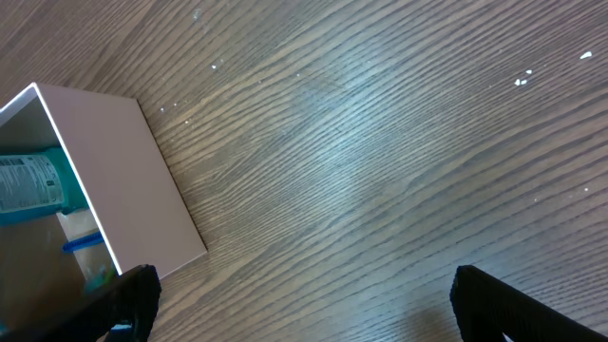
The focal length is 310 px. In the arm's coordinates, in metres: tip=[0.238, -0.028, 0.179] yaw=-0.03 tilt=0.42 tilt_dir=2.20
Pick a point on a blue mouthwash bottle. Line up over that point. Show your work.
Blue mouthwash bottle: at (41, 193)
Where the gripper would land: (358, 189)
Gap right in the picture ~ -0.306 m
Gap up in the picture ~ -0.010 m
Picture right, in the arm's axes = (cos(yaw), sin(yaw)) = (cos(-0.03), sin(-0.03)) = (1.000, -0.030)
Picture up, in the arm's axes = (-sin(yaw), cos(yaw)) = (0.030, 1.000)
Move = gap right * picture right + gap up * picture up = -0.306 * (1.000, -0.030) + (-0.010) * (0.030, 1.000) = (-0.306, -0.001) m
Target = tip + move = (0.238, -0.028) + (-0.306, -0.001) = (-0.068, -0.029) m
Distance to move = sqrt((-0.306)**2 + (-0.001)**2) = 0.306 m
Lined up to begin with (within 0.02 m)? 0.306 >= 0.02, so no
